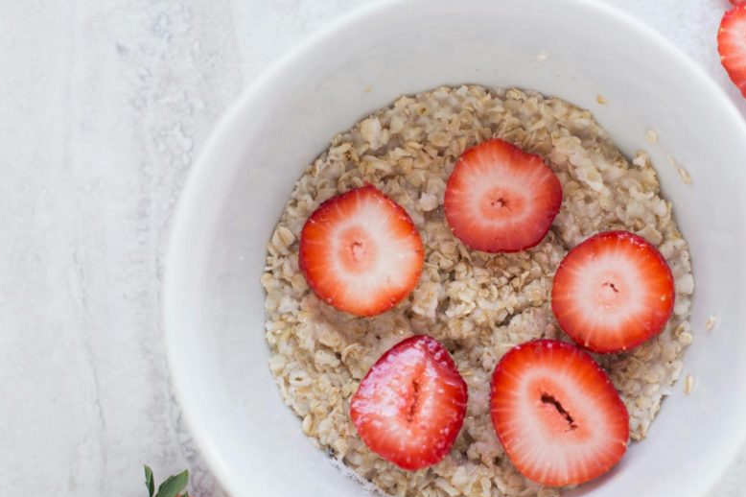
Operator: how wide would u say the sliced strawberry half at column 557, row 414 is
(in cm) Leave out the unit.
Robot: 3.5
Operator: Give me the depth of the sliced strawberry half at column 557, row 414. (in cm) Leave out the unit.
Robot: 38.2
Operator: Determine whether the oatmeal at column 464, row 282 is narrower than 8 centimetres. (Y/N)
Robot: N.
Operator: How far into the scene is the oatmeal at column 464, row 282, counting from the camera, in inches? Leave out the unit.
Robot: 15.5
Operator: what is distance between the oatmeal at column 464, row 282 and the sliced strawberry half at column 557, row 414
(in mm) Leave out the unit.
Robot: 39
